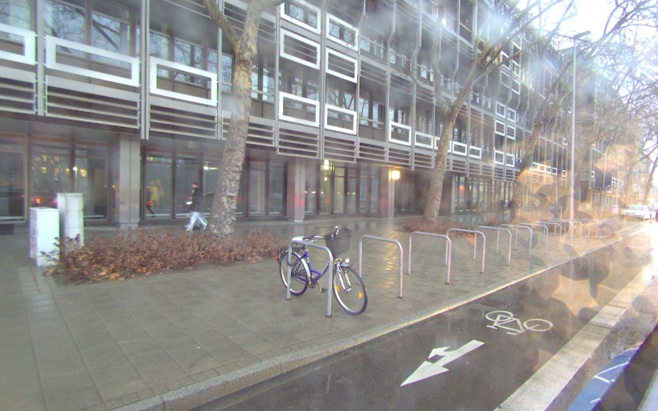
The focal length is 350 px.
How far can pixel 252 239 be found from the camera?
801 cm

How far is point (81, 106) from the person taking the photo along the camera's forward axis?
967 centimetres

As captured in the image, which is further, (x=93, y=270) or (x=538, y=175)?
(x=538, y=175)

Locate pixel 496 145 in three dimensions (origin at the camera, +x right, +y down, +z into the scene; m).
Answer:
(15.76, -5.40, 33.37)

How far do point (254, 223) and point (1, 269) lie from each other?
32.2ft

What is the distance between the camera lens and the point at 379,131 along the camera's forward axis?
806 inches

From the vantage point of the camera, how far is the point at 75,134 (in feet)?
41.6

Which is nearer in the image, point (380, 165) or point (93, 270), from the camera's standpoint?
point (93, 270)

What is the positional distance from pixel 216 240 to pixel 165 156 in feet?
41.5

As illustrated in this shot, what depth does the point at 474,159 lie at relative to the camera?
88.9ft

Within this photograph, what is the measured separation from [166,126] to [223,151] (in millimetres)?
5255

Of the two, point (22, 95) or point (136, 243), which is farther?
point (22, 95)

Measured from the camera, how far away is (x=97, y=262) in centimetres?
633

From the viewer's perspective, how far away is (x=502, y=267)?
812 cm

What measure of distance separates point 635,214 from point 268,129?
36571 mm

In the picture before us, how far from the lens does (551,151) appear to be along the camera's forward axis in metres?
45.5

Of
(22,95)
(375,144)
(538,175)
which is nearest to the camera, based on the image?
(22,95)

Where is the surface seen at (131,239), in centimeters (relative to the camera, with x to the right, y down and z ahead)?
(-435, 71, 769)

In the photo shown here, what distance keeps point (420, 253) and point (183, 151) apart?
11.7 meters

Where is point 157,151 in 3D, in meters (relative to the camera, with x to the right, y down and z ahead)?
(-7.53, -2.29, 15.31)

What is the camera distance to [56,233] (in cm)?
648

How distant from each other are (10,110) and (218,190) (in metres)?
5.58

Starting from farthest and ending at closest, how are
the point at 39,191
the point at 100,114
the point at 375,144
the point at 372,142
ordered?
the point at 375,144
the point at 372,142
the point at 39,191
the point at 100,114
